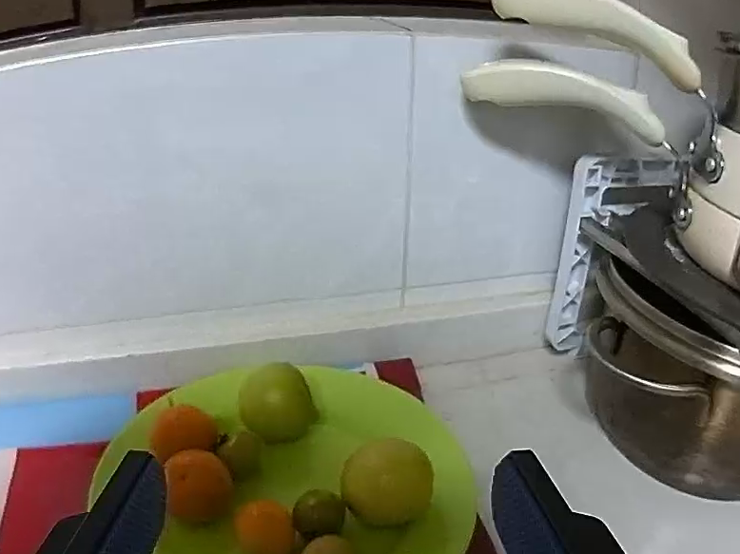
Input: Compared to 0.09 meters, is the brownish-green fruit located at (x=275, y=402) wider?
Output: No.
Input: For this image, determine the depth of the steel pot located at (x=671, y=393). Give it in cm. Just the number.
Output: 27.6
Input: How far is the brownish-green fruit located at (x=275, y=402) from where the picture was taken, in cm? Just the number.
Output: 35.3
